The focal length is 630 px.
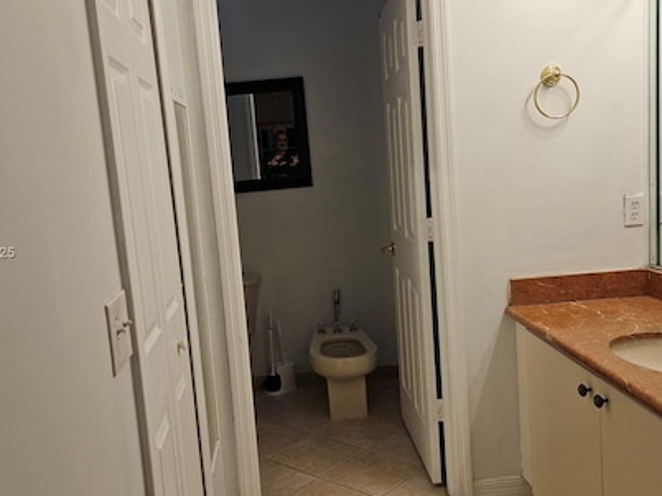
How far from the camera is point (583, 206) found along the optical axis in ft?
7.93

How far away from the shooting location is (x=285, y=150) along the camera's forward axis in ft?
12.8

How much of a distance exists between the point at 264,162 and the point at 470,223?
1831 millimetres

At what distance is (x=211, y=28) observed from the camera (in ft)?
7.38

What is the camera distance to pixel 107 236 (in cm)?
108

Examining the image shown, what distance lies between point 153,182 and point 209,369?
0.95 meters

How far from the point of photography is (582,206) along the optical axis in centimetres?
242

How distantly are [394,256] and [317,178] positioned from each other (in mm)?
993

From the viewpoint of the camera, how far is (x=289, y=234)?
3979 millimetres

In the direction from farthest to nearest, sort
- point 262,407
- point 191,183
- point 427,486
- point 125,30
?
point 262,407, point 427,486, point 191,183, point 125,30

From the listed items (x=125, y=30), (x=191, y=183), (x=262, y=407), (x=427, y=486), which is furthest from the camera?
(x=262, y=407)

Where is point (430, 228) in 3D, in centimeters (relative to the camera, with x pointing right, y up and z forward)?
(39, 8, 248)

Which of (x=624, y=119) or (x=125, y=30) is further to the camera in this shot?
(x=624, y=119)

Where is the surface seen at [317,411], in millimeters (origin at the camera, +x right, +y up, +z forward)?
(-81, -940, 3599)

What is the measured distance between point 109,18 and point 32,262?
2.11ft

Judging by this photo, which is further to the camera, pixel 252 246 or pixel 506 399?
pixel 252 246

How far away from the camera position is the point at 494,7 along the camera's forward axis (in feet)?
7.55

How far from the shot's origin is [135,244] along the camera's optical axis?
1.25 meters

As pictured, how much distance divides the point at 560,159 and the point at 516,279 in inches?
19.2

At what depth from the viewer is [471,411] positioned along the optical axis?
98.6 inches

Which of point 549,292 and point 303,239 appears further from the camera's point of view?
point 303,239

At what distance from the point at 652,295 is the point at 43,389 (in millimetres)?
2291

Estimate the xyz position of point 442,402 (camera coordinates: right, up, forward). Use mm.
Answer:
(460, -641, 2584)
